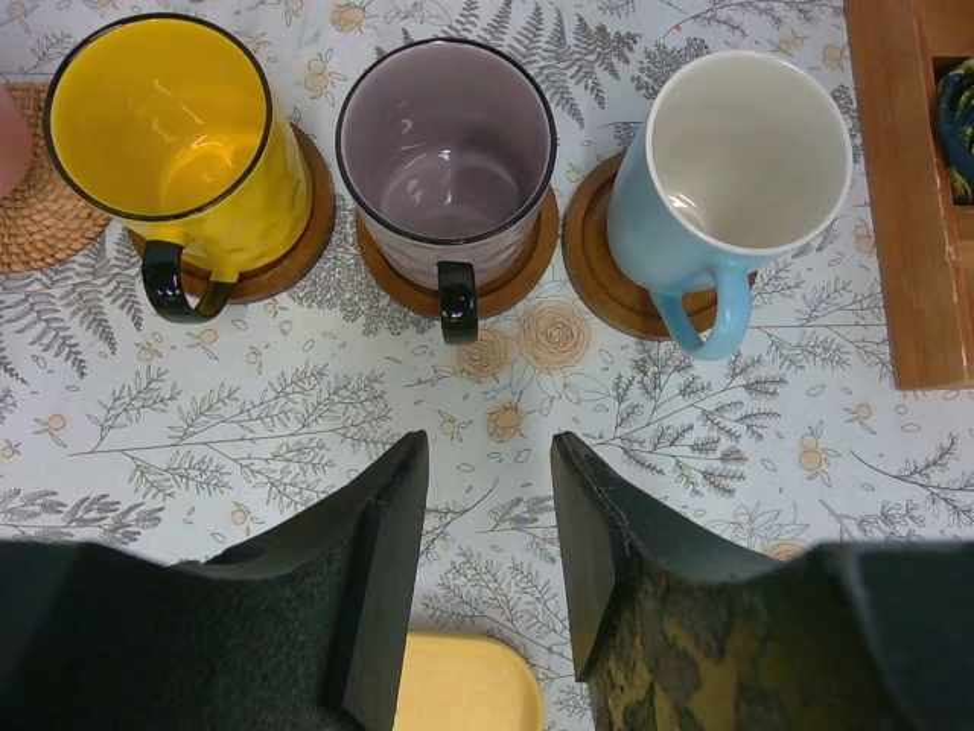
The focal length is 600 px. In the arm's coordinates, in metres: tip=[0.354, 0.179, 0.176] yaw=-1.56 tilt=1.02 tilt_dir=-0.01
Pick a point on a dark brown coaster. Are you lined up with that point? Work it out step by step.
Dark brown coaster: pixel (262, 282)
Going straight down, the gripper lands at: (479, 455)
Error right in the image ≈ -0.114 m
Error up in the image ≈ 0.088 m
Image right, in the arm's axes = (cos(yaw), sin(yaw)) = (cos(-1.56), sin(-1.56)) = (0.011, -1.000)
Image up, in the arm's axes = (-sin(yaw), cos(yaw)) = (1.000, 0.011)
Move = error right × image right + error up × image up = -0.114 × (0.011, -1.000) + 0.088 × (1.000, 0.011) = (0.087, 0.115) m
New position = tip + move = (0.354, 0.179) + (0.087, 0.115) = (0.441, 0.294) m
Distance to move = √(0.087² + 0.115²) = 0.144 m
Lined up (within 0.02 m)? 0.144 ≥ 0.02, so no
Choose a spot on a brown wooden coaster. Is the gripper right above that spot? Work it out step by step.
Brown wooden coaster: pixel (498, 296)
Going straight down, the gripper lands at: (479, 455)
Error right in the image ≈ 0.010 m
Error up in the image ≈ 0.083 m
Image right, in the arm's axes = (cos(yaw), sin(yaw)) = (cos(-1.56), sin(-1.56)) = (0.011, -1.000)
Image up, in the arm's axes = (-sin(yaw), cos(yaw)) = (1.000, 0.011)
Move = error right × image right + error up × image up = 0.010 × (0.011, -1.000) + 0.083 × (1.000, 0.011) = (0.083, -0.009) m
New position = tip + move = (0.354, 0.179) + (0.083, -0.009) = (0.437, 0.170) m
Distance to move = √(0.083² + (-0.009)²) = 0.083 m
Lined up (within 0.02 m)? 0.083 ≥ 0.02, so no
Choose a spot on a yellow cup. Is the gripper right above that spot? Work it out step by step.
Yellow cup: pixel (168, 128)
Going straight down, the gripper lands at: (479, 455)
Error right in the image ≈ -0.155 m
Error up in the image ≈ 0.158 m
Image right, in the arm's axes = (cos(yaw), sin(yaw)) = (cos(-1.56), sin(-1.56)) = (0.011, -1.000)
Image up, in the arm's axes = (-sin(yaw), cos(yaw)) = (1.000, 0.011)
Move = error right × image right + error up × image up = -0.155 × (0.011, -1.000) + 0.158 × (1.000, 0.011) = (0.156, 0.157) m
New position = tip + move = (0.354, 0.179) + (0.156, 0.157) = (0.510, 0.336) m
Distance to move = √(0.156² + 0.157²) = 0.221 m
Lined up (within 0.02 m)? 0.221 ≥ 0.02, so no
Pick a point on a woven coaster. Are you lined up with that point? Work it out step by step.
Woven coaster: pixel (49, 224)
Going straight down, the gripper lands at: (479, 455)
Error right in the image ≈ -0.229 m
Error up in the image ≈ 0.119 m
Image right, in the arm's axes = (cos(yaw), sin(yaw)) = (cos(-1.56), sin(-1.56)) = (0.011, -1.000)
Image up, in the arm's axes = (-sin(yaw), cos(yaw)) = (1.000, 0.011)
Move = error right × image right + error up × image up = -0.229 × (0.011, -1.000) + 0.119 × (1.000, 0.011) = (0.116, 0.230) m
New position = tip + move = (0.354, 0.179) + (0.116, 0.230) = (0.470, 0.409) m
Distance to move = √(0.116² + 0.230²) = 0.258 m
Lined up (within 0.02 m)? 0.258 ≥ 0.02, so no
